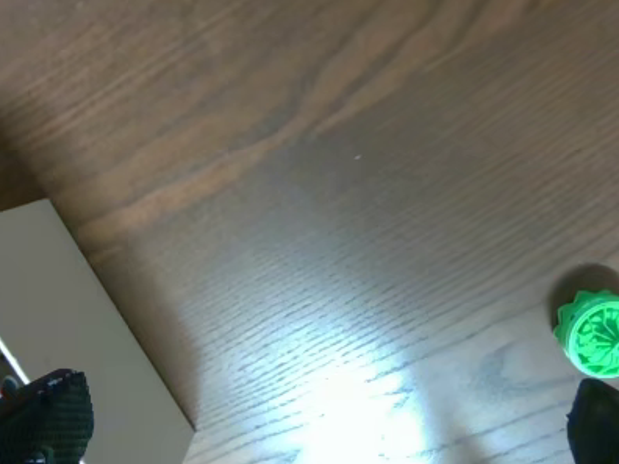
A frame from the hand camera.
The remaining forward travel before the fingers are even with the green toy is 18.3 cm.
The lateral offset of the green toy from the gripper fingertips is 16.9 cm right.
